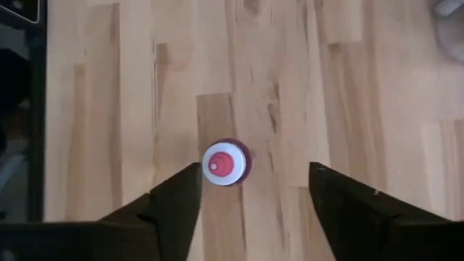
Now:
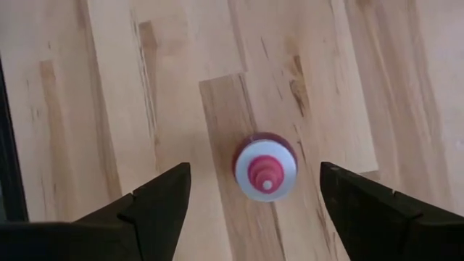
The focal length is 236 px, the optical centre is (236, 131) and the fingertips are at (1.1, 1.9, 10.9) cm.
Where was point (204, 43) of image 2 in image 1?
[205, 65]
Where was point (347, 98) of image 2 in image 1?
[312, 124]
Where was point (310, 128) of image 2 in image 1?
[280, 144]
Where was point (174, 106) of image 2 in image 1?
[174, 112]
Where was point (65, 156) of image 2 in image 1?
[82, 142]
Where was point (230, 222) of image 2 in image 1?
[205, 213]
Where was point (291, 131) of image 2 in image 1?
[264, 144]
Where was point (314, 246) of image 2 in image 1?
[271, 241]
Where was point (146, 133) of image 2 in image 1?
[149, 131]
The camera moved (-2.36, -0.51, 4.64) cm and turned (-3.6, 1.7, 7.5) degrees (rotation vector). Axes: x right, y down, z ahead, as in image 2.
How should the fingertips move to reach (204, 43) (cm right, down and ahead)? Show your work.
Match in image 1: (205, 65)
Lens distortion: small
With the camera's turn undone = (205, 65) rotated by (3.6, -1.7, -7.5) degrees = (188, 54)
Shift in x = 188 - 204 = -16 px
Pixels from centre = 188 - 236 = -48 px
Depth = (focal length * move right - pixels from centre * move ahead) / shift = (236 * (-2.36) - (-48) * 4.64) / (-16) = (-556.96 - (-222.72)) / (-16) = -334.24 / (-16) = 20.9 cm
Right of the camera = (x - centre x) * depth / focal length = (204 - 236) * 20.9 / 236 = -2.8 cm
Down from the camera = (y - centre y) * depth / focal length = (43 - 131) * 20.9 / 236 = -7.8 cm
Offset = (right, down, depth) - fingertips = (-2.8, -7.8, 20.9) - (1.1, 1.9, 10.9) = (-3.9, -9.7, 10.0) cm
Would closing now pinch that exact spot? no
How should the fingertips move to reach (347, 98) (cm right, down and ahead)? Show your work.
Match in image 1: (312, 124)
Lens distortion: small
With the camera's turn undone = (312, 124) rotated by (3.6, -1.7, -7.5) degrees = (302, 100)
Shift in x = 302 - 347 = -45 px
Pixels from centre = 302 - 236 = 66 px
Depth = (focal length * move right - pixels from centre * move ahead) / shift = (236 * (-2.36) - 66 * 4.64) / (-45) = (-556.96 - 306.24) / (-45) = -863.2 / (-45) = 19.2 cm
Right of the camera = (x - centre x) * depth / focal length = (347 - 236) * 19.2 / 236 = 9.0 cm
Down from the camera = (y - centre y) * depth / focal length = (98 - 131) * 19.2 / 236 = -2.7 cm
Offset = (right, down, depth) - fingertips = (9.0, -2.7, 19.2) - (1.1, 1.9, 10.9) = (7.9, -4.6, 8.3) cm
Would closing now pinch that exact spot? no
